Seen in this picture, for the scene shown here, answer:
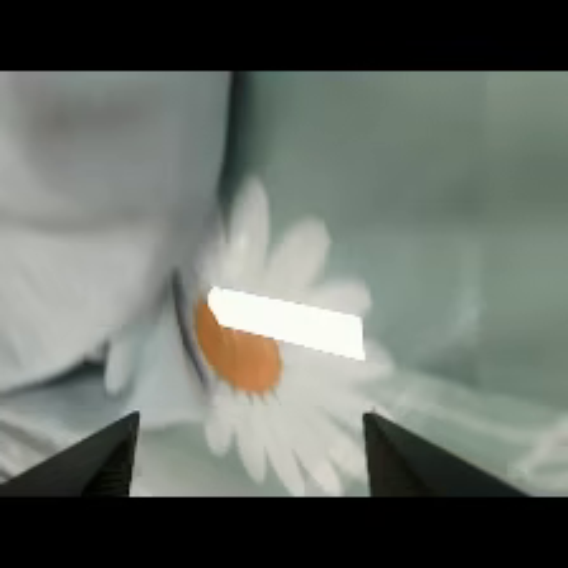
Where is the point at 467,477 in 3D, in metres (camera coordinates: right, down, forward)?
(0.054, 0.040, 0.142)

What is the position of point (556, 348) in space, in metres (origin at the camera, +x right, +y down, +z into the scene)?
(0.077, 0.008, 0.145)

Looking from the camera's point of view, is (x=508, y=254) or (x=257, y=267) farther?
(x=257, y=267)

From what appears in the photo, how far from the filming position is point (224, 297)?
0.707 ft

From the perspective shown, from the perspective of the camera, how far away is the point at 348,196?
0.161 metres

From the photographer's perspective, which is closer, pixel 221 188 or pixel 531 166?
pixel 531 166

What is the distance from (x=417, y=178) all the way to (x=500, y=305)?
3.9 centimetres

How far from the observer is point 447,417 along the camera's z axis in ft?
0.580

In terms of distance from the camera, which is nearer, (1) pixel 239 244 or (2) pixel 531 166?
(2) pixel 531 166

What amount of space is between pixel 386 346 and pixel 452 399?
0.025 meters

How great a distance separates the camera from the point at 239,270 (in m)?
0.203

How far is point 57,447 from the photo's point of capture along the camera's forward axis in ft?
1.359

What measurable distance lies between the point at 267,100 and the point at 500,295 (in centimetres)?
8.1

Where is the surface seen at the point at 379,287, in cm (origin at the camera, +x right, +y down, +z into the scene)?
(3.9, -0.8, 16.9)

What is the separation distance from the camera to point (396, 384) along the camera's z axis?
0.183 m

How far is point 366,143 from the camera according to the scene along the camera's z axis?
149 millimetres

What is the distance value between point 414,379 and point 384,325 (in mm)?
19

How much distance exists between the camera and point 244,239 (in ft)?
0.636

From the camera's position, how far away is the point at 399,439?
16.8cm

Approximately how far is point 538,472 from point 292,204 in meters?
0.105

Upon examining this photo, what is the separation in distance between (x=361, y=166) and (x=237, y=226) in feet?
0.174
